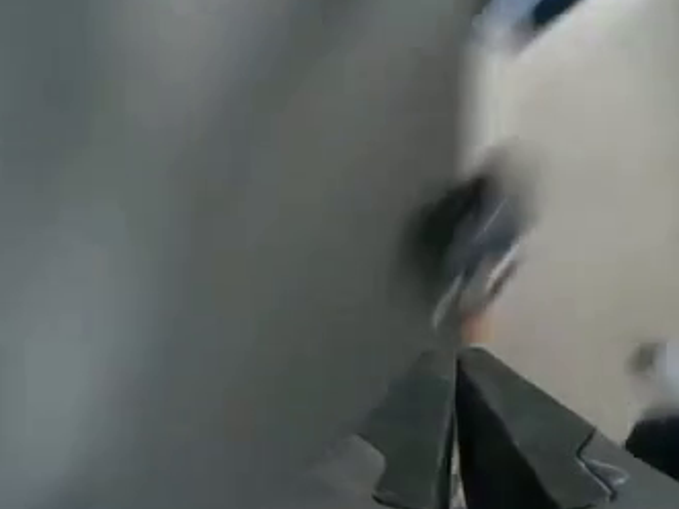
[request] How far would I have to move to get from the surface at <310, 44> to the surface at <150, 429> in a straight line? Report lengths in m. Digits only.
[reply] 0.235
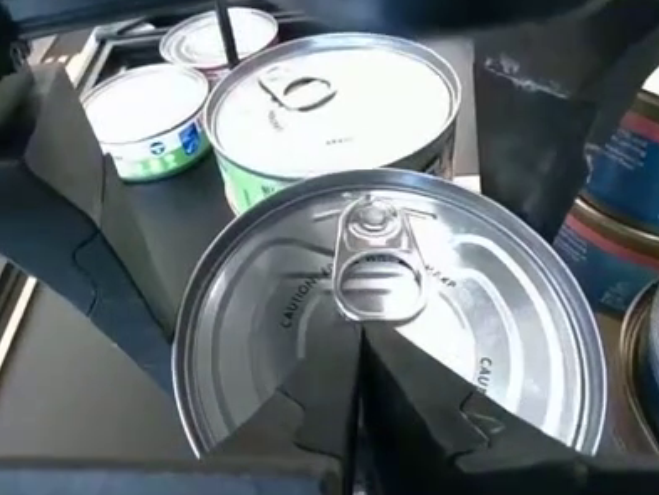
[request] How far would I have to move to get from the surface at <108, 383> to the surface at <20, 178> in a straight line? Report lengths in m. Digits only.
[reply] 0.186
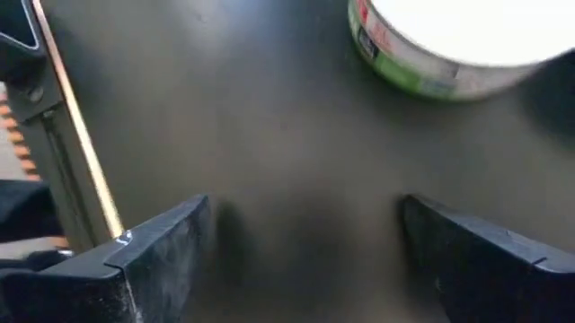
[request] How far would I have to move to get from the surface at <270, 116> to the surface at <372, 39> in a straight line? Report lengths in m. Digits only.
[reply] 0.049
